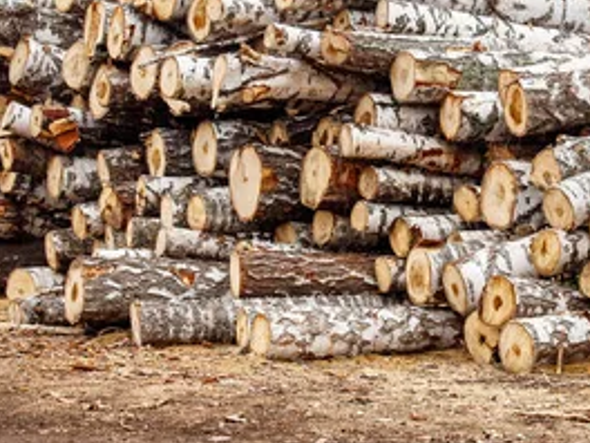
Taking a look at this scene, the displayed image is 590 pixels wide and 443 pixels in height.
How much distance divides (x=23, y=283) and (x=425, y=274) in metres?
3.83

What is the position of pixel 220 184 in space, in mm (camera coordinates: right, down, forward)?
(-561, -281, 9873)

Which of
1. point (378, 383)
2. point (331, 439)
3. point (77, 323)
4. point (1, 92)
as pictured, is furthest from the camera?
point (1, 92)

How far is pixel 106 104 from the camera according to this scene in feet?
33.7

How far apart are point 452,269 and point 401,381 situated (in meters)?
1.04

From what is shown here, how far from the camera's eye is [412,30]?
965 cm

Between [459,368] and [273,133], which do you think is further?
[273,133]

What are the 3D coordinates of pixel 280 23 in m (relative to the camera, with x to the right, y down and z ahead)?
(-0.11, -1.47, 9.58)

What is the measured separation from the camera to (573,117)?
8424 mm

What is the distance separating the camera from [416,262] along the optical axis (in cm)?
836

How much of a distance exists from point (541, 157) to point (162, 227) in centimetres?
301

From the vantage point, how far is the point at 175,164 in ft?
32.7

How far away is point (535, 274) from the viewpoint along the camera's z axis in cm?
793

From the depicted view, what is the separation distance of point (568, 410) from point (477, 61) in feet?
11.5

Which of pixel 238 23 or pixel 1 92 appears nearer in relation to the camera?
pixel 238 23

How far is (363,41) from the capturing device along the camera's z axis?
8.92m

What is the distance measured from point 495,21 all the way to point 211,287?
3202 mm

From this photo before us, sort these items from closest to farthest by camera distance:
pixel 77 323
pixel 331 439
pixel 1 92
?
pixel 331 439
pixel 77 323
pixel 1 92

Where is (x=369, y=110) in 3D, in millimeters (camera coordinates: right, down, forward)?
(520, -770, 8984)

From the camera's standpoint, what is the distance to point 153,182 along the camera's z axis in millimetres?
9911

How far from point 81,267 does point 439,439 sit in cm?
386

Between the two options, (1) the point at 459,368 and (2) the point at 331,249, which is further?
(2) the point at 331,249

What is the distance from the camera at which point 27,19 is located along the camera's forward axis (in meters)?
11.4
